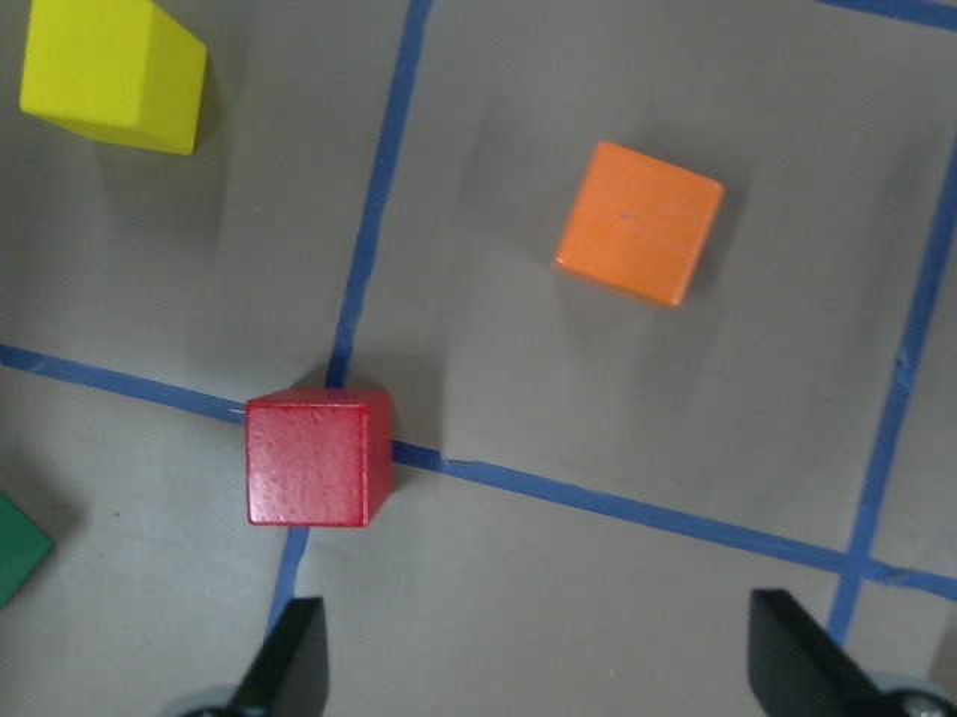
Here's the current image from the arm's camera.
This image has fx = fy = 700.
left/right shift for the green cube at pixel (24, 544): 221 mm left.
the yellow cube at pixel (114, 70) from gripper fingertips: 250 mm.
the red block horizontal side vs hand: Left.
fingertip plane to the green cube at pixel (24, 544): 151 mm.
the red block along-axis offset from the jaw tips: 110 mm.
